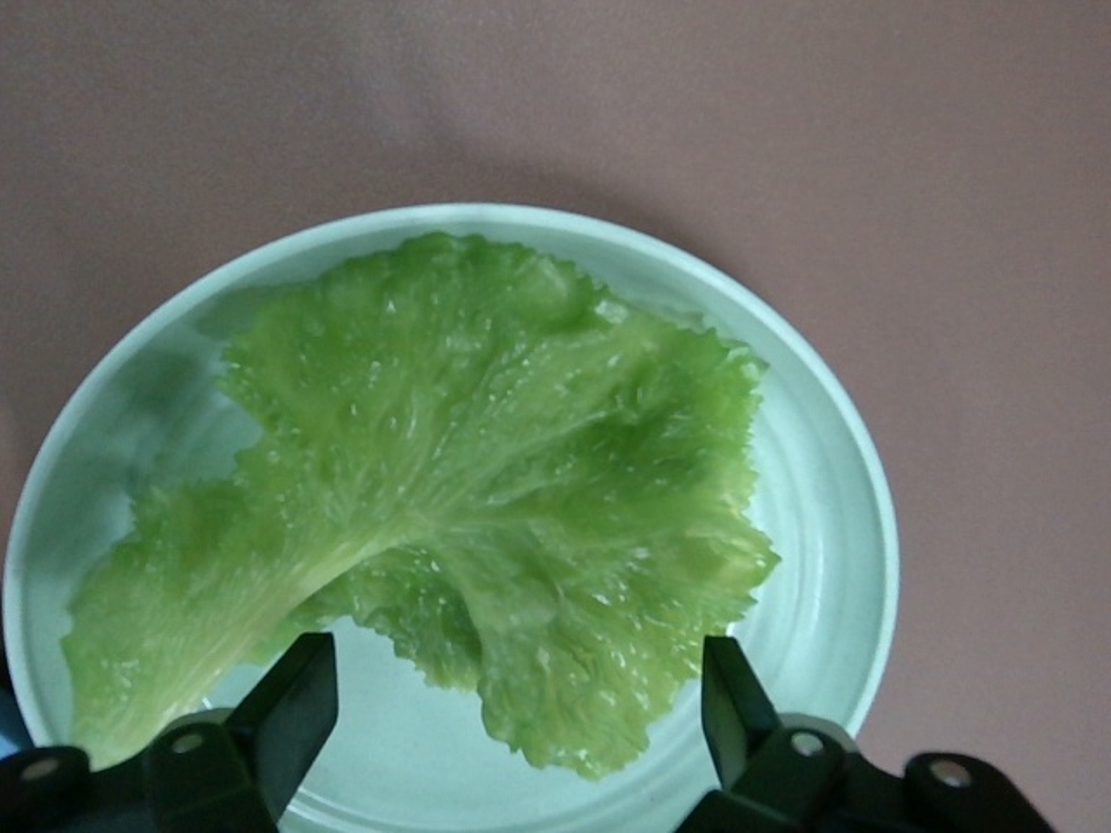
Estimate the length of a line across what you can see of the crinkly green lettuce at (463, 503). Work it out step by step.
True size ≈ 13.6 cm
Edge pixels: (141, 495), (743, 510)
Apparent size = √((743 − 141)² + (510 − 495)²) = 602 px
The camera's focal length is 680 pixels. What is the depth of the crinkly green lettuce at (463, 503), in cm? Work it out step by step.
Depth = focal length × true size / apparent size = 680 × 13.6 / 602 = 15.4 cm
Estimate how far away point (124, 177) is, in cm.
14.1
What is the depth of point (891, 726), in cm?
21.3
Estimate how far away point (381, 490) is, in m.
0.147
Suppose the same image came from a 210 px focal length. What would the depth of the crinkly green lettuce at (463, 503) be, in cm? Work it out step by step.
Depth = focal length × true size / apparent size = 210 × 13.6 / 602 = 4.7 cm
